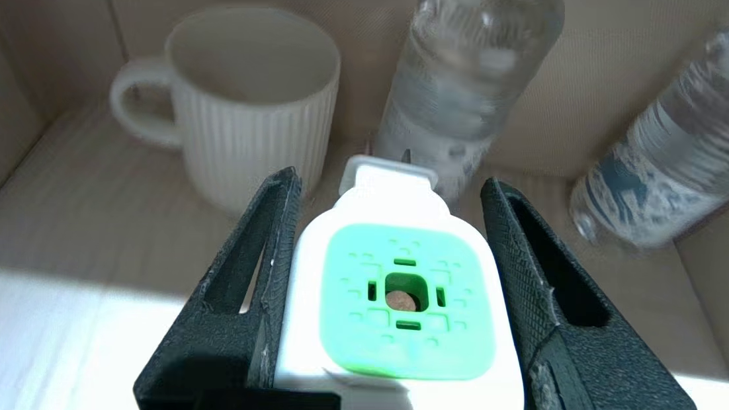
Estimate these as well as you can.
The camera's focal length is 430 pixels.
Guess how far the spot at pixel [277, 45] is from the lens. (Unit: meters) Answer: Roughly 0.268 m.
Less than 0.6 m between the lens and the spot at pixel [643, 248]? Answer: Yes.
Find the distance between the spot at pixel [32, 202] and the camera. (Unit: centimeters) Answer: Roughly 27.1 cm.
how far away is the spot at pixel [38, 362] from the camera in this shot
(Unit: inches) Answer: Roughly 8.5 in.
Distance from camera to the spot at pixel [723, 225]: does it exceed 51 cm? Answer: No.
